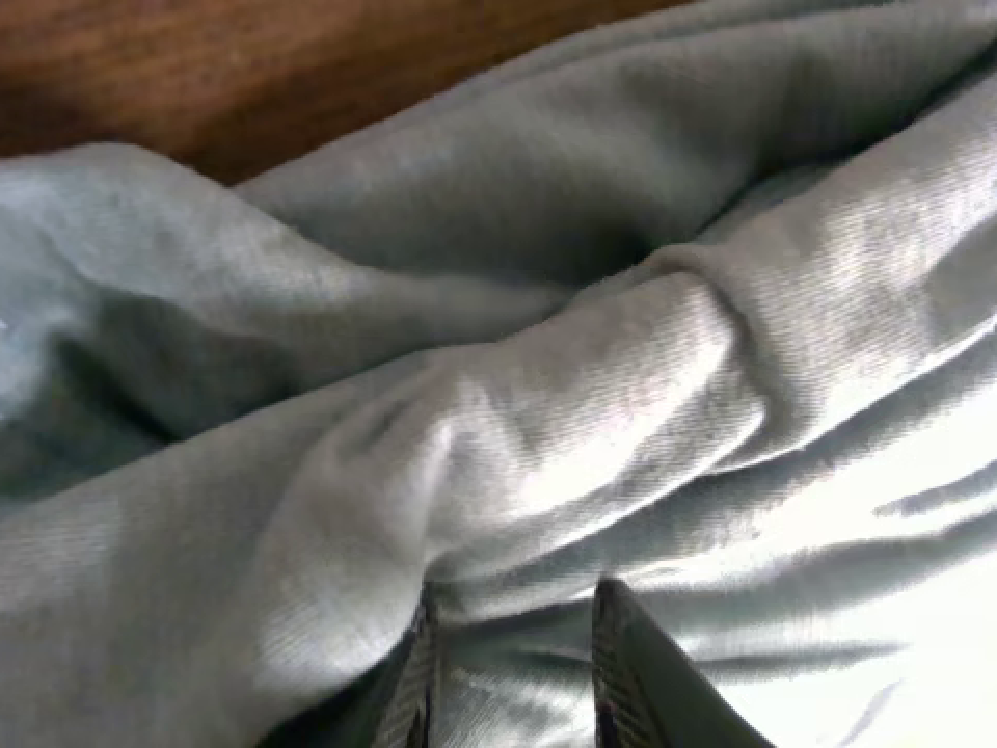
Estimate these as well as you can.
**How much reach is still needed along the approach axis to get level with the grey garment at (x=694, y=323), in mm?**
Close to 13 mm.

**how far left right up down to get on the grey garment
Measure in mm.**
Shift it 24 mm to the right and 39 mm up.

